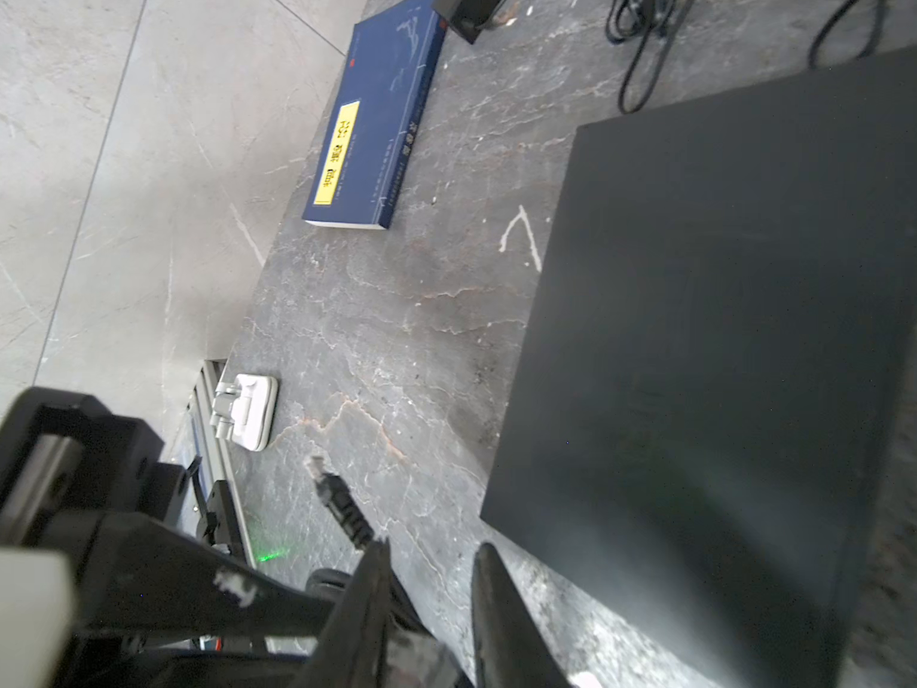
In a straight line, how far is the flat black switch at column 720, row 343 from the fingertips? Tell me briefly.
100 mm in a straight line.

